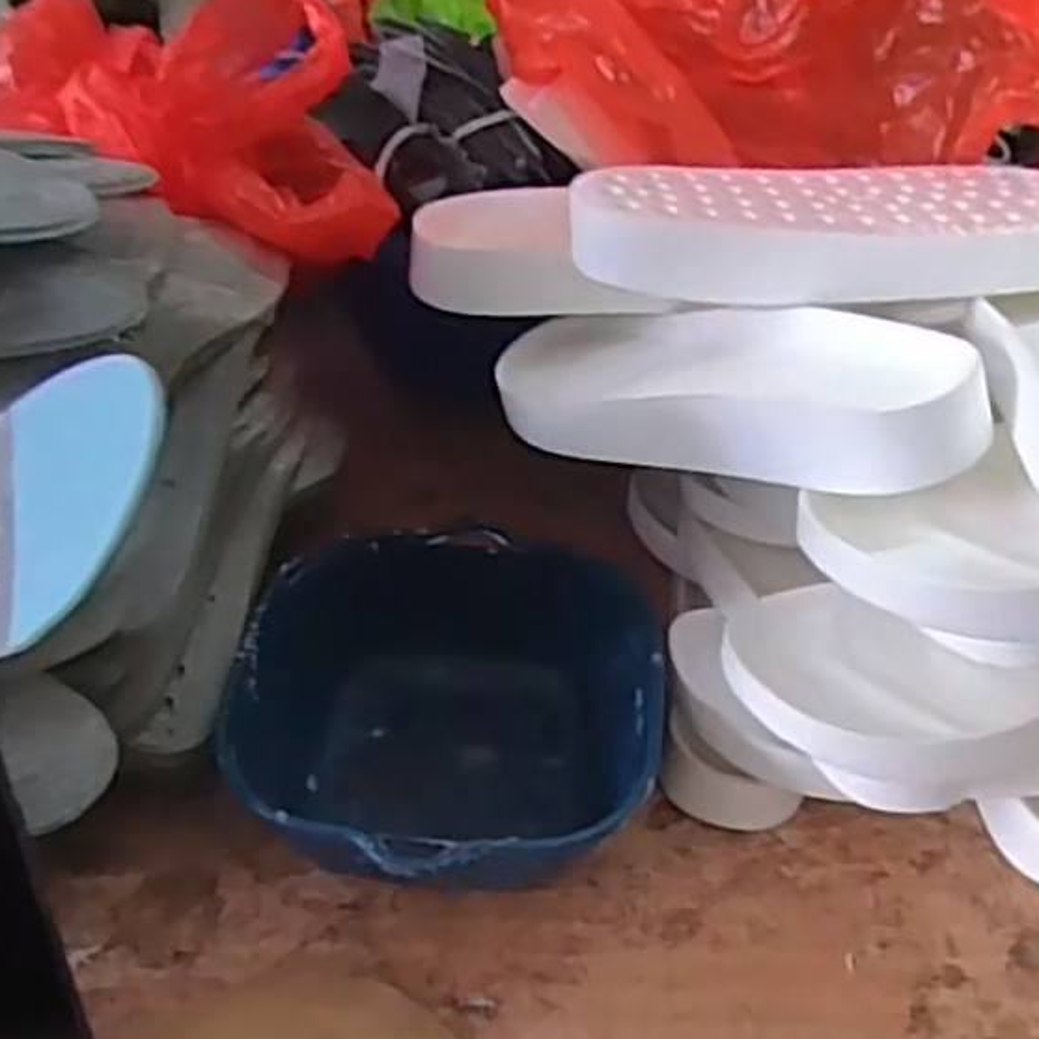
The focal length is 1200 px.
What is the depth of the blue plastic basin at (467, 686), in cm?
55.0
